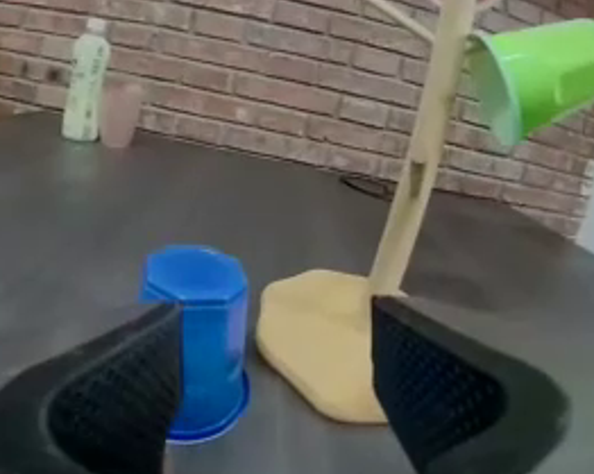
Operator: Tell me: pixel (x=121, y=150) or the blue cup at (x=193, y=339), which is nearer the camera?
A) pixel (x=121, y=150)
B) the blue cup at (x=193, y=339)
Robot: B)
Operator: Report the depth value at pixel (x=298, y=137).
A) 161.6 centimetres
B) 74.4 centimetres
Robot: B)
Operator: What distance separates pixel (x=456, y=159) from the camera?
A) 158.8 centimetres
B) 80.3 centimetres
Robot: B)
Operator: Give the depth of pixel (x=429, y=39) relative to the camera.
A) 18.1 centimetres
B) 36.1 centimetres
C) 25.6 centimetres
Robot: A)
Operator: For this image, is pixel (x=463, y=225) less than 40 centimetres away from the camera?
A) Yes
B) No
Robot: B)
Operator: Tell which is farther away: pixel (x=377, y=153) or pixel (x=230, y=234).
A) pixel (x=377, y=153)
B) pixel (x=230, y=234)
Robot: A)
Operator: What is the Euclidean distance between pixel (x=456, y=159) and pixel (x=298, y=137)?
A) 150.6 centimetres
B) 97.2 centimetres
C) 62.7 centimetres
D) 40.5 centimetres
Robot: D)
